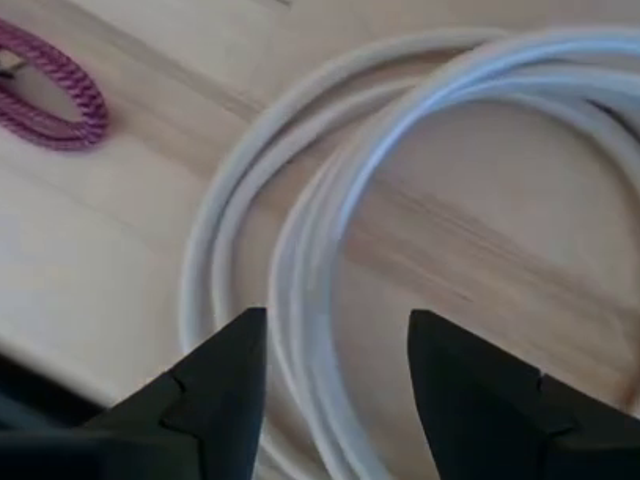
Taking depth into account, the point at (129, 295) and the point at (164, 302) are 1.0 centimetres apart.
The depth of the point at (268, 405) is 14.3 centimetres.
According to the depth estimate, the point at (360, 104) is 13.5 centimetres from the camera.
